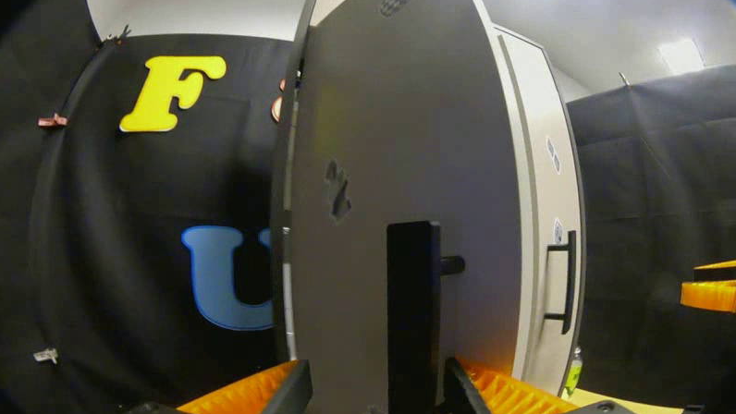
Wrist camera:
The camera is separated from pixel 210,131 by 70.1 centimetres.
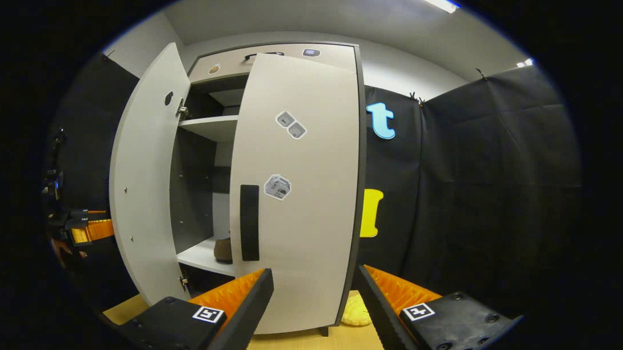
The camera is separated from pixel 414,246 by 99.5 centimetres.
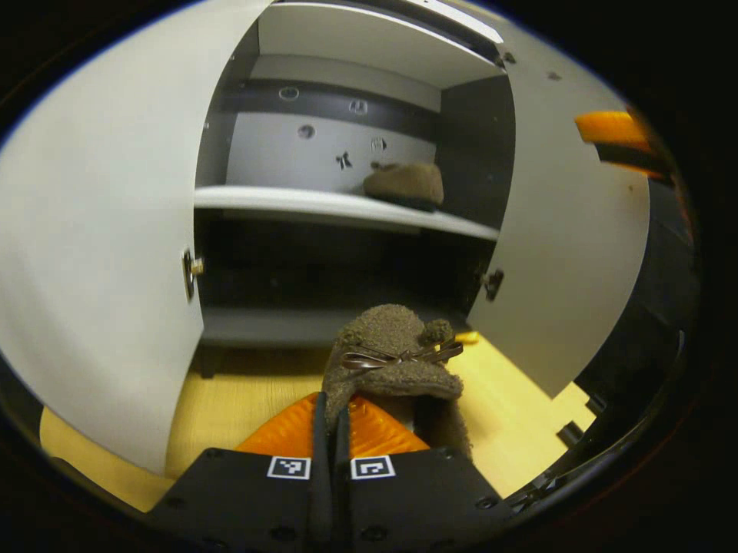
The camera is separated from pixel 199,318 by 26.3 centimetres.
